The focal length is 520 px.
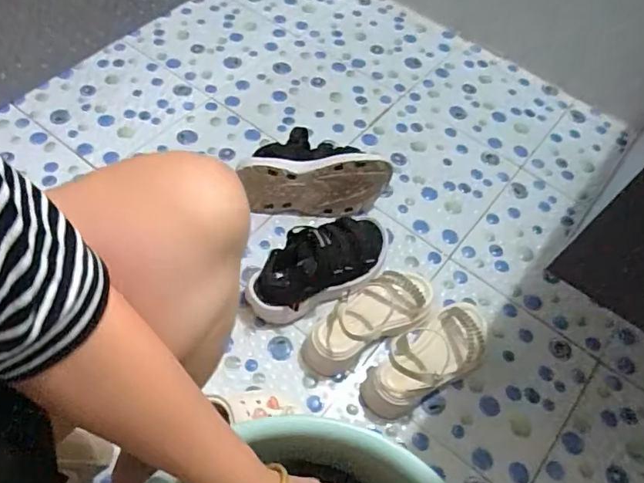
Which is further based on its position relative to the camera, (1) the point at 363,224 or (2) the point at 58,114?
(2) the point at 58,114

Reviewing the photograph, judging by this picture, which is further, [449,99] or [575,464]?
[449,99]

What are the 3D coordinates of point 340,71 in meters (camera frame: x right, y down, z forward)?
(0.038, -0.394, 1.260)

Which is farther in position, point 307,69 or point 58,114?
point 307,69

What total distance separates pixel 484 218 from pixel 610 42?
0.694 m

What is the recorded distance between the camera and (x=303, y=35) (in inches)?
51.62

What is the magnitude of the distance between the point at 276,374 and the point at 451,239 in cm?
43.3

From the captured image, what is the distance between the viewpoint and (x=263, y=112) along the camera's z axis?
1139mm

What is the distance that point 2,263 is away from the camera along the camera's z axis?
0.726 ft

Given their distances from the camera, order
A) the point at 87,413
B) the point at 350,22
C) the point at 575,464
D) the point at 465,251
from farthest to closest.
the point at 350,22, the point at 465,251, the point at 575,464, the point at 87,413

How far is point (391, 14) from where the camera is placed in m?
1.417

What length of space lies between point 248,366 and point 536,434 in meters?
0.460

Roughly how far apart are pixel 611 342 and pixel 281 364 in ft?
1.881

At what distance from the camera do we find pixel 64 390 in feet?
0.922

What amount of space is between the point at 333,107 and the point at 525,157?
0.424 m

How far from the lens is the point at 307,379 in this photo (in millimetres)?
803

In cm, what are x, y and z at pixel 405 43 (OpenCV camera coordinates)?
(20.3, -48.9, 136.2)

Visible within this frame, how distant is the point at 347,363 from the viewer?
2.665ft

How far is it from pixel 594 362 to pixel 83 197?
2.834ft

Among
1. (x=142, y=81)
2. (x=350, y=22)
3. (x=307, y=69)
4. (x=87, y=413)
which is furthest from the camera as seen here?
(x=350, y=22)

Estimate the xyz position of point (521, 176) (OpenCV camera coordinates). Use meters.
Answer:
(0.413, -0.132, 1.132)

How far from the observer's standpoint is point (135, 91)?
1123 millimetres

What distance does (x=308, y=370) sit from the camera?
824 mm
